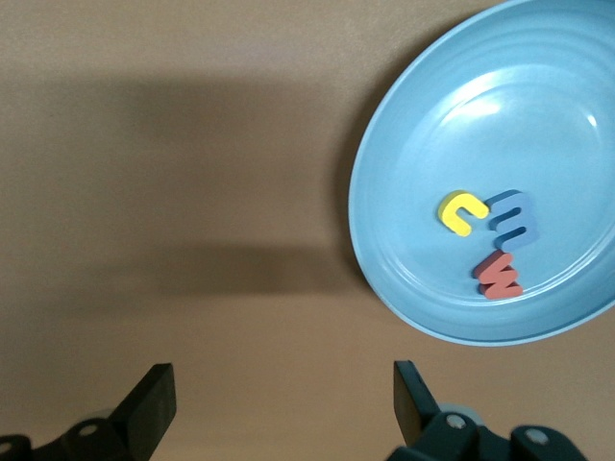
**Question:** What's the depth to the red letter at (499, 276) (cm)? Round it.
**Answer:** 23 centimetres

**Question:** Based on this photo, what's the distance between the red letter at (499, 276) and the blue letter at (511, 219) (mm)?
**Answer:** 38 millimetres

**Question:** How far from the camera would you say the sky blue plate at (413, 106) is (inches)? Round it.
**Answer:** 8 inches

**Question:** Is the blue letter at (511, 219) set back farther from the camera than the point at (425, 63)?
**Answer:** yes

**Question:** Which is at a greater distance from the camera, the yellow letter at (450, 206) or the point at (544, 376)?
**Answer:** the point at (544, 376)

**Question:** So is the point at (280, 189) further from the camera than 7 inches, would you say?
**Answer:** yes

